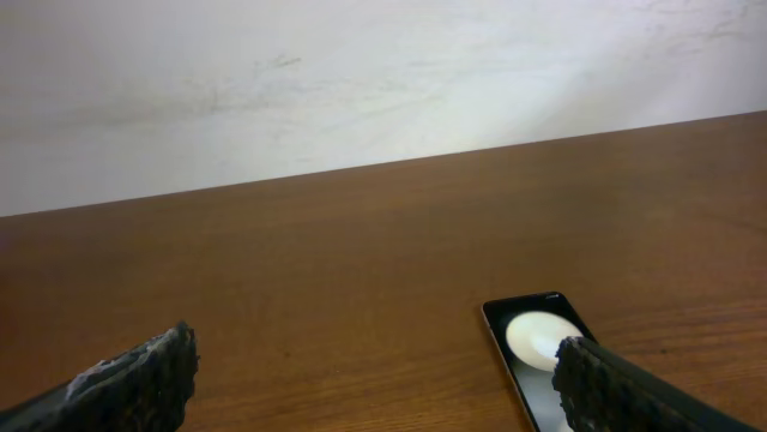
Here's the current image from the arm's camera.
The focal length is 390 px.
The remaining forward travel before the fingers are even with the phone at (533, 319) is 16.8 cm.
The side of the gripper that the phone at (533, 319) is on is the right.
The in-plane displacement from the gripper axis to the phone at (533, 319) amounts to 11.8 cm to the right and 13.4 cm down.
